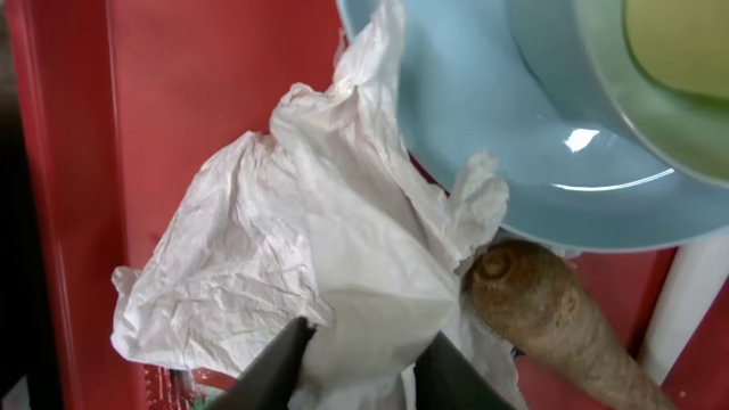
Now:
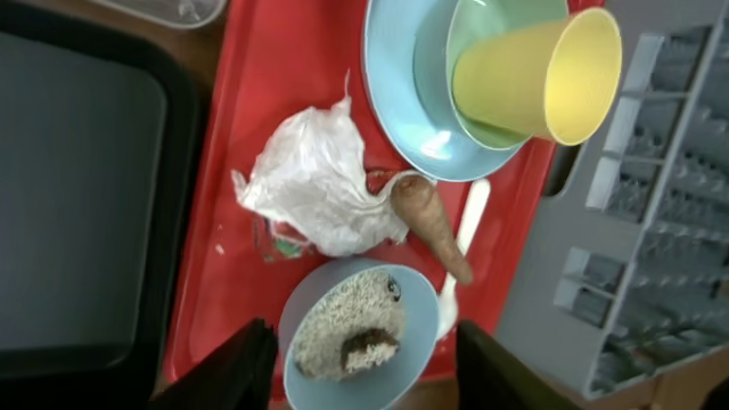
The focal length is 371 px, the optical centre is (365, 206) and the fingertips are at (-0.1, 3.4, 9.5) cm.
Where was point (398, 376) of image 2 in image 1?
out of view
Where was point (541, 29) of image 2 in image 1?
out of view
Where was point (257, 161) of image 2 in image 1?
[153, 256]
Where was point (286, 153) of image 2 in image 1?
[196, 236]
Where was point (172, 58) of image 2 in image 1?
out of view
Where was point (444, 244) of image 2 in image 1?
[603, 386]
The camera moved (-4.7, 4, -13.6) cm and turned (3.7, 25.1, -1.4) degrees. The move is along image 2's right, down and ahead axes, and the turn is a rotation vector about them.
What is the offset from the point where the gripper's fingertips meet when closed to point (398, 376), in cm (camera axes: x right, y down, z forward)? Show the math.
In image 1: out of view, so can't triangulate
Depth ≈ 27.4 cm
Right of the camera ≈ 2.5 cm
Down from the camera ≈ 12.7 cm
Offset = (right, down, depth) - fingertips = (2.5, 12.7, 27.4) - (-0.1, 3.4, 9.5) = (2.6, 9.3, 17.9) cm
Between the fingers? no
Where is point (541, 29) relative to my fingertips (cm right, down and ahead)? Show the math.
In image 1: out of view, so can't triangulate
Depth ≈ 20.7 cm
Right of the camera ≈ 10.0 cm
Down from the camera ≈ -10.0 cm
Offset = (right, down, depth) - fingertips = (10.0, -10.0, 20.7) - (-0.1, 3.4, 9.5) = (10.1, -13.4, 11.2) cm
Between the fingers? no
